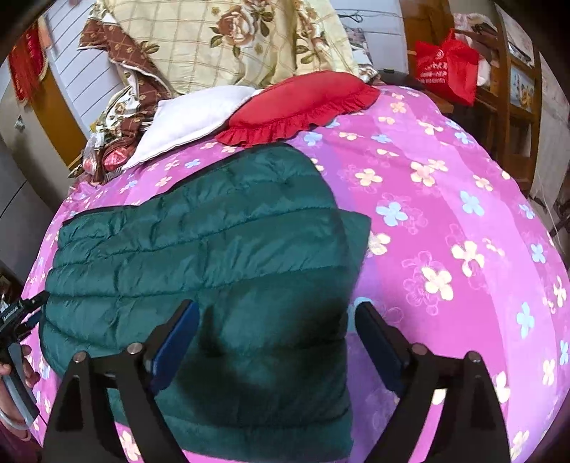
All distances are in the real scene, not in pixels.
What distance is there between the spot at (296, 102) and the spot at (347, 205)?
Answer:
11.6 in
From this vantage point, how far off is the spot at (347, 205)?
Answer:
10.0 in
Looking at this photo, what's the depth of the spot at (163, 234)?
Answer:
7.4 in
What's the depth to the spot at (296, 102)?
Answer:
15.5 in
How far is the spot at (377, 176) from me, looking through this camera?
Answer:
10.7 in
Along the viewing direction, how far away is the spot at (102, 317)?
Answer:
5.5 in
